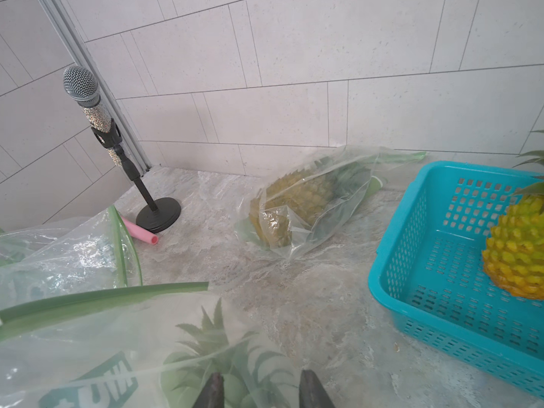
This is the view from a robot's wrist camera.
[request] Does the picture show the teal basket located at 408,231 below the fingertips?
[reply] No.
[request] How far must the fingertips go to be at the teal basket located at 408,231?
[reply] Estimated at 33.3 centimetres.
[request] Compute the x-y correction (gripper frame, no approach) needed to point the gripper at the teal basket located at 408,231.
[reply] It's 20.2 centimetres to the right and 6.4 centimetres down.
